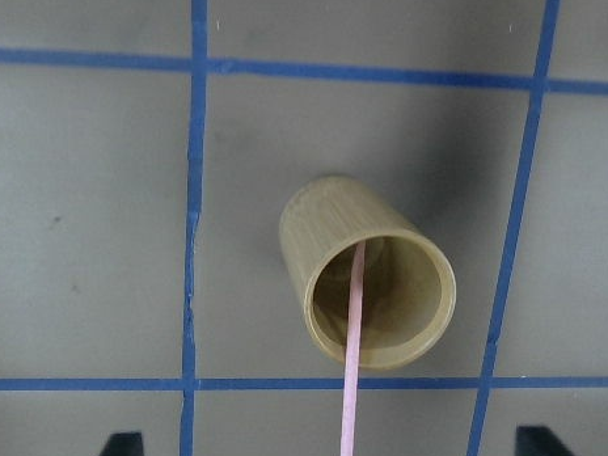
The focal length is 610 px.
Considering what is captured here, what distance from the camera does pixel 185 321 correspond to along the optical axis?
0.449 m

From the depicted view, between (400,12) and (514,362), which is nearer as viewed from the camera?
(400,12)

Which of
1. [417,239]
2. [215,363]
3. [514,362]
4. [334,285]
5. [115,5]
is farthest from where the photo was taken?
[514,362]

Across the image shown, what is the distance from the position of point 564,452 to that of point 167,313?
1.150 ft

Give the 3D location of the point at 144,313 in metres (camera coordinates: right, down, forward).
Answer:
(-0.117, 0.063, 0.443)

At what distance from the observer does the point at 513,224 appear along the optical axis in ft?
1.521

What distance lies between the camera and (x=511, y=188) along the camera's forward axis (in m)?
0.455

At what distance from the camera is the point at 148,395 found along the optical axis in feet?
1.515

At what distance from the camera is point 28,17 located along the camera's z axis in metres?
0.374

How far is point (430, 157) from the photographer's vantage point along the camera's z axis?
0.439 meters

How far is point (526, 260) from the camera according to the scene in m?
0.474

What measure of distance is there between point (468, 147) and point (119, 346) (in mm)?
293

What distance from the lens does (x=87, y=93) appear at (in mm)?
393

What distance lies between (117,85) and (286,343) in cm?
22.4

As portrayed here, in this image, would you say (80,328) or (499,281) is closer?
(80,328)

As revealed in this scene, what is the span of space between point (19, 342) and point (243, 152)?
8.41 inches

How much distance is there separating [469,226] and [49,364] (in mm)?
328

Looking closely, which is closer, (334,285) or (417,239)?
(417,239)

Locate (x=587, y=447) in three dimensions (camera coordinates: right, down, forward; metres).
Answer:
(0.244, 0.189, 0.536)

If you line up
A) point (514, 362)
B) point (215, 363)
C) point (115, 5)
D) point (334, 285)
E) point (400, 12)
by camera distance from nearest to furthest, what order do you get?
point (115, 5) < point (400, 12) < point (334, 285) < point (215, 363) < point (514, 362)

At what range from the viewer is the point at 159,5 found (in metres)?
0.384

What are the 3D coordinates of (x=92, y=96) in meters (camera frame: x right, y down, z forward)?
(-0.139, -0.086, 0.394)

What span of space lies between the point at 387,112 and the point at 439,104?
0.038 metres
